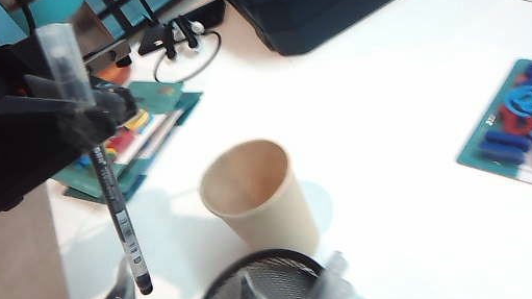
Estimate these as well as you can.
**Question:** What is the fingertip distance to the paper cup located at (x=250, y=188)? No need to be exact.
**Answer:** Approximately 30 centimeters.

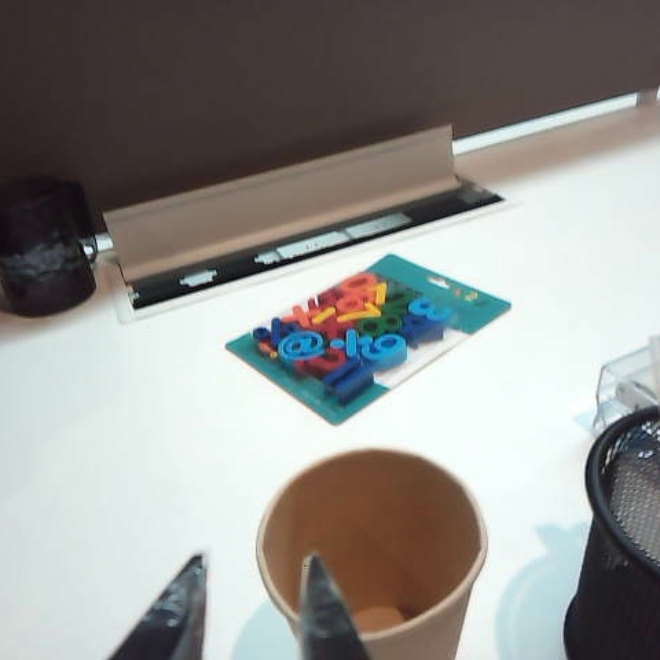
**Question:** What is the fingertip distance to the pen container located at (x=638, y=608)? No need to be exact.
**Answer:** Approximately 16 centimeters.

